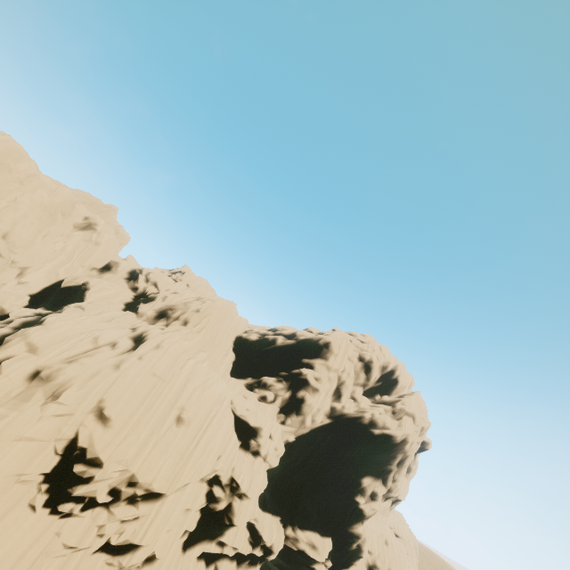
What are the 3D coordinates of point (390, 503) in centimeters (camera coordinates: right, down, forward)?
(2074, 4296, 5600)

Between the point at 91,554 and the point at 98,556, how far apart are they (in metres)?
0.66

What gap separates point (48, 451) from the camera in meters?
19.6

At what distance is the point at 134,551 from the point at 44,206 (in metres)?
34.9

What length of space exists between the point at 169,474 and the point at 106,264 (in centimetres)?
3703

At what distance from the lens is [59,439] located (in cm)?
2003

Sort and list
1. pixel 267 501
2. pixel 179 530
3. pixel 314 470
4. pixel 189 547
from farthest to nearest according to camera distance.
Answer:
pixel 314 470
pixel 267 501
pixel 189 547
pixel 179 530

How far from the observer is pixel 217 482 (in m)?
28.7

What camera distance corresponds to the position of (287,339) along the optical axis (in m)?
43.3

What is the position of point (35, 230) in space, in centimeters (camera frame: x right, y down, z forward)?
(-2854, -626, 3256)

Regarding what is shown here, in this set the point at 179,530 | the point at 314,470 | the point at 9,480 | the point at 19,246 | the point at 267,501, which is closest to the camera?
the point at 9,480

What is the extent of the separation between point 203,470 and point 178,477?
2.44 m

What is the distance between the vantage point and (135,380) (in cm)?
2366

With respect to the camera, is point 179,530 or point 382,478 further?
point 382,478

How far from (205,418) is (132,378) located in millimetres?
7175

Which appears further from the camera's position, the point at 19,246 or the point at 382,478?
the point at 382,478

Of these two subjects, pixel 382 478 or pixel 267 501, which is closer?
pixel 267 501

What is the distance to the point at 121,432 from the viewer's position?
71.0 feet

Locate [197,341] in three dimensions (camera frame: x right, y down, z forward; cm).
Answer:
(-1029, 664, 3344)

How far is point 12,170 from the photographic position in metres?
29.0

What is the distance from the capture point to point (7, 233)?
99.6 feet

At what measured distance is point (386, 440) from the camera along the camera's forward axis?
39281mm

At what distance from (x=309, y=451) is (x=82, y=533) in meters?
28.3
